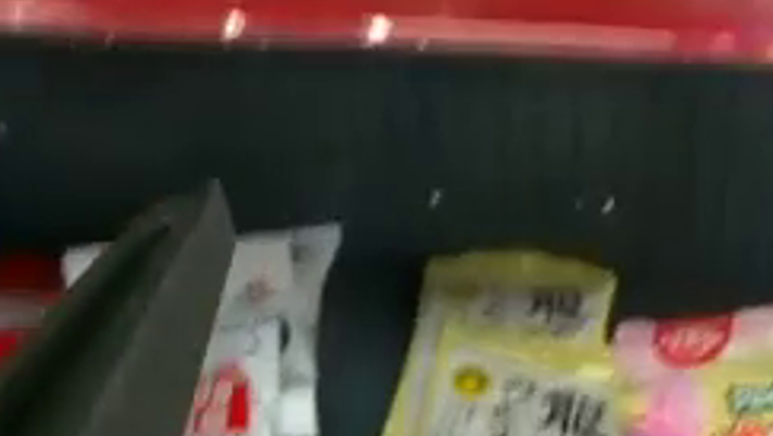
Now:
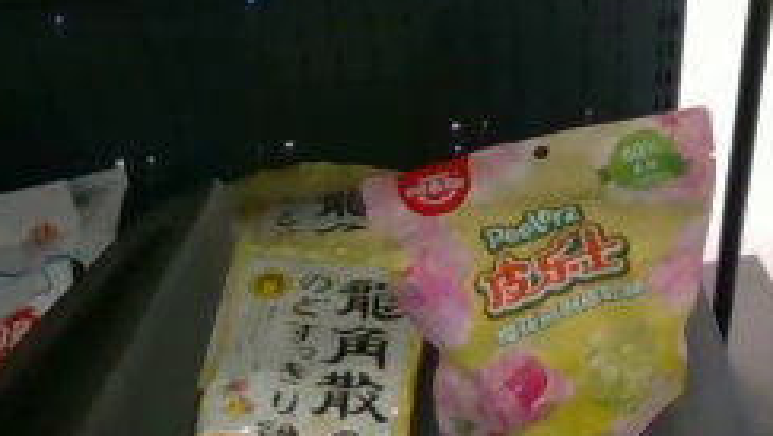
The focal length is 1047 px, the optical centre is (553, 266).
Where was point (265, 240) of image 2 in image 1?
[470, 330]
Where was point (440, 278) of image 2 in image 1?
[674, 429]
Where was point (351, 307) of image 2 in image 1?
[552, 419]
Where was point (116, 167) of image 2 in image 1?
[330, 225]
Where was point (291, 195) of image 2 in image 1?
[501, 284]
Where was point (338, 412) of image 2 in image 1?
out of view
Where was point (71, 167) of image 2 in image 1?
[287, 217]
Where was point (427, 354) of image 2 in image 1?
out of view
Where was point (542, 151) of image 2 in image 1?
out of view
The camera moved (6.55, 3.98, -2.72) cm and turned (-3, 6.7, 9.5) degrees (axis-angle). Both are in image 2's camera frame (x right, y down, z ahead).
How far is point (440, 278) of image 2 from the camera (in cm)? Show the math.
In image 1: (674, 429)
Lens distortion: small
Without the rotation = (674, 429) rotated by (3, -6.7, -9.5) degrees = (572, 361)
Shift in x = 572 − 440 = 132 px
Pixels from centre = 572 − 553 = 19 px
Depth = (focal length × move right − pixels from centre × move ahead) ÷ shift = (1047 × 6.55 − 19 × (-2.72)) ÷ 132 = (6857.85 − (-51.68)) ÷ 132 = 6909.53 ÷ 132 = 52.3 cm
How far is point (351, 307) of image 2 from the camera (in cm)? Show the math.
In image 1: (552, 419)
Lens distortion: small
Without the rotation = (552, 419) rotated by (3, -6.7, -9.5) degrees = (451, 372)
Shift in x = 451 − 351 = 100 px
Pixels from centre = 451 − 553 = -102 px
Depth = (focal length × move right − pixels from centre × move ahead) ÷ shift = (1047 × 6.55 − (-102) × (-2.72)) ÷ 100 = (6857.85 − 277.44) ÷ 100 = 6580.41 ÷ 100 = 65.8 cm
